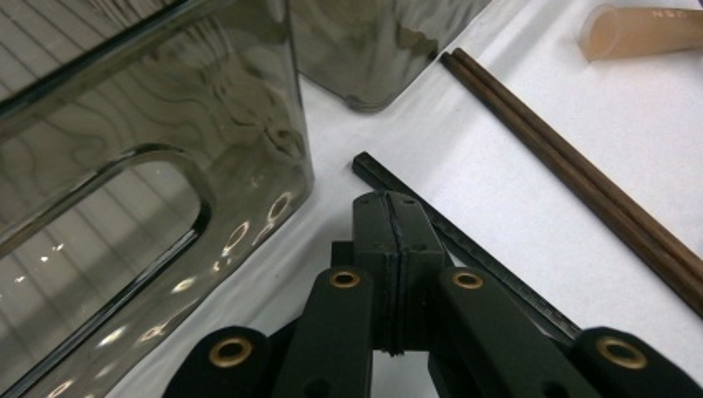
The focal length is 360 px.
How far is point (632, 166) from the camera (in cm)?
12.9
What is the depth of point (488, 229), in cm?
11.9
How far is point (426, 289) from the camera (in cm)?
7.5
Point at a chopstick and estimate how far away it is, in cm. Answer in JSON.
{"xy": [655, 244], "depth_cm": 11.2}
